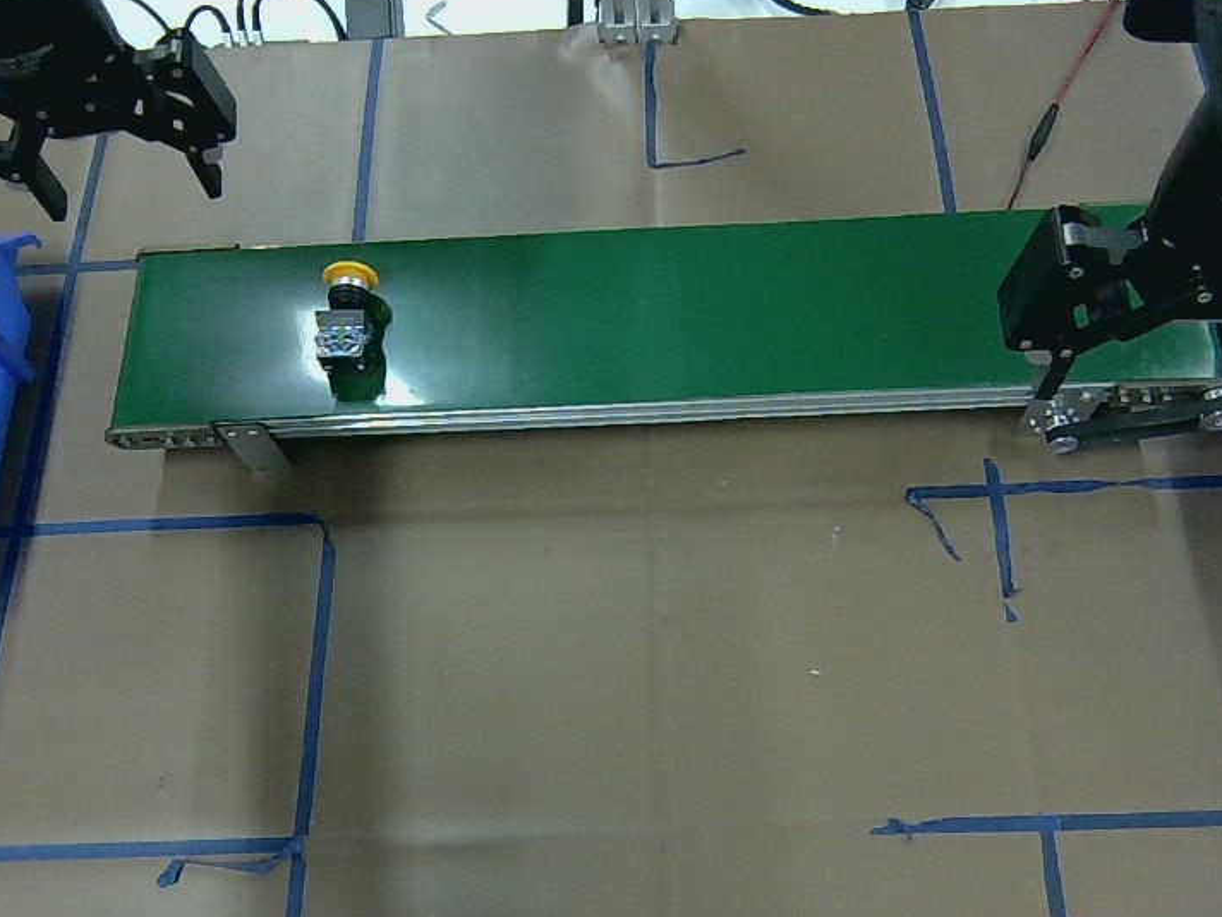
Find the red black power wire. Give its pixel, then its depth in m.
(1042, 133), 1.003 m
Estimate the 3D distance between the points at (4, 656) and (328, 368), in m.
0.314
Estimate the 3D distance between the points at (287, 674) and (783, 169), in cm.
56.8
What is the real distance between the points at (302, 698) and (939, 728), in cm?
43.8
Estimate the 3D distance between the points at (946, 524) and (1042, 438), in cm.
9.9
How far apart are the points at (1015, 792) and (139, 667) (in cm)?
61.4
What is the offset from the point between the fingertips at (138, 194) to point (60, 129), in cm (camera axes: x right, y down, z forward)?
-1.4, -1.7, -6.6
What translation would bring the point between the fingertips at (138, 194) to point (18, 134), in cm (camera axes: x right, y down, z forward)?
-3.3, -1.2, -7.3
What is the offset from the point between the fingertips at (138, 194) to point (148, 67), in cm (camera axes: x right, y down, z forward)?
4.1, -4.2, -8.7
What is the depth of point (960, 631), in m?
0.832
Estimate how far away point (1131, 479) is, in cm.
87.0
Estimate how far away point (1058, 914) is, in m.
0.753
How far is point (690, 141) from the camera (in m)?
1.028
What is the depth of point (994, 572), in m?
0.849
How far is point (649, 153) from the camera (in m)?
1.025
